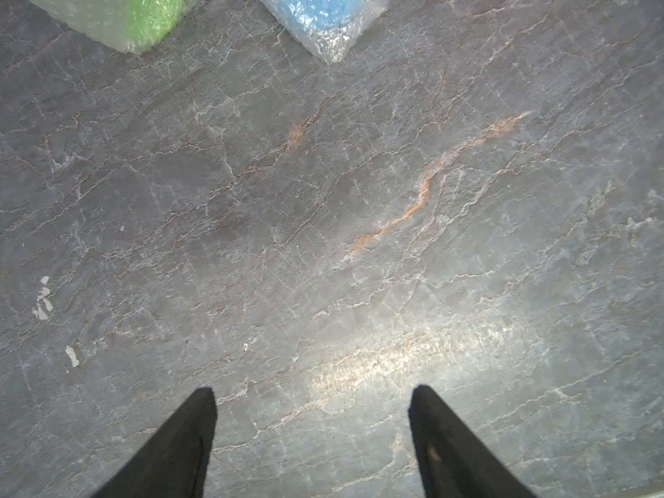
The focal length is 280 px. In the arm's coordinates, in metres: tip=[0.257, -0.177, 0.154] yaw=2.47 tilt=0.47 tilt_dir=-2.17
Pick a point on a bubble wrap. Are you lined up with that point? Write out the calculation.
Bubble wrap: at (325, 25)
Spot straight below the gripper: (312, 308)
Error right in the image ≈ 0.012 m
Error up in the image ≈ 0.205 m
Image right, in the arm's axes = (cos(yaw), sin(yaw)) = (cos(2.47), sin(2.47)) = (-0.783, 0.622)
Image up, in the arm's axes = (-sin(yaw), cos(yaw)) = (-0.622, -0.783)
Move = error right × image right + error up × image up = 0.012 × (-0.783, 0.622) + 0.205 × (-0.622, -0.783) = (-0.137, -0.153) m
Goal = tip + move = (0.257, -0.177) + (-0.137, -0.153) = (0.120, -0.330) m
Length of the move = √((-0.137)² + (-0.153)²) = 0.205 m
Lined up (within 0.02 m)? 0.205 ≥ 0.02, so no
